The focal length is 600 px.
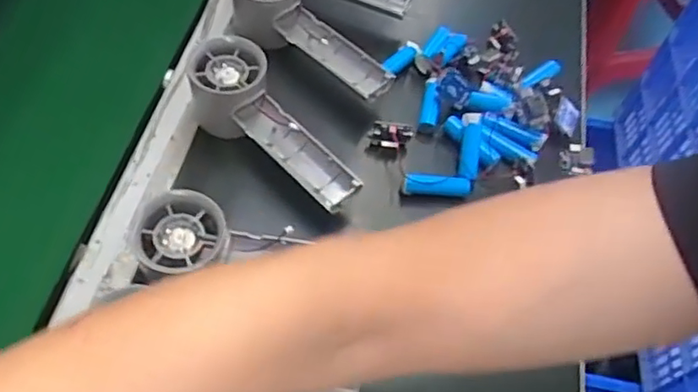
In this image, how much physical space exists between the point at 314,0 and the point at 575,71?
9.06 inches

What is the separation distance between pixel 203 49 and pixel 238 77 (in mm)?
33

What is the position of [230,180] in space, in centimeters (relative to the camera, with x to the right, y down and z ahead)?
(-8.9, -1.2, 44.8)

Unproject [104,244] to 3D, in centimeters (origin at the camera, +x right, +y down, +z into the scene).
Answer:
(-17.0, 3.4, 40.8)

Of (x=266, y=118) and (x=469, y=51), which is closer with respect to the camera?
(x=266, y=118)

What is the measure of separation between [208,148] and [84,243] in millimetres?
113

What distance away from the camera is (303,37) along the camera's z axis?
0.487 metres

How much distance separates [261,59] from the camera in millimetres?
439

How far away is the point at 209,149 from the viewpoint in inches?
17.83

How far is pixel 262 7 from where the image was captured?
18.98 inches

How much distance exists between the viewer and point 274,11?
1.592 ft

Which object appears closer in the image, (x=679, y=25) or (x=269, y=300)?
(x=269, y=300)

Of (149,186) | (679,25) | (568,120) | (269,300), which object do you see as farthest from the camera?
(679,25)

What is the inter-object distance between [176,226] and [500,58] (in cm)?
31.2

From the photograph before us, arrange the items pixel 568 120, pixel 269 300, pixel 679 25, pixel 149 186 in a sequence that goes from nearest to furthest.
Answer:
1. pixel 269 300
2. pixel 149 186
3. pixel 568 120
4. pixel 679 25

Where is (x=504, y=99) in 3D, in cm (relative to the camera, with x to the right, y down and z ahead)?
(12.3, -7.7, 48.8)

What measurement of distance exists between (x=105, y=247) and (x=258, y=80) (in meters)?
0.160

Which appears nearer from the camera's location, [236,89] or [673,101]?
[236,89]

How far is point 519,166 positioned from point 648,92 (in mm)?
642

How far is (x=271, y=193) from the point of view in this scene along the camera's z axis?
1.467 feet

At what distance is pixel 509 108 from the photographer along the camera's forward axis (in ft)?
1.567

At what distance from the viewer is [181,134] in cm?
46.4

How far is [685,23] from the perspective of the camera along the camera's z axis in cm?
87.1
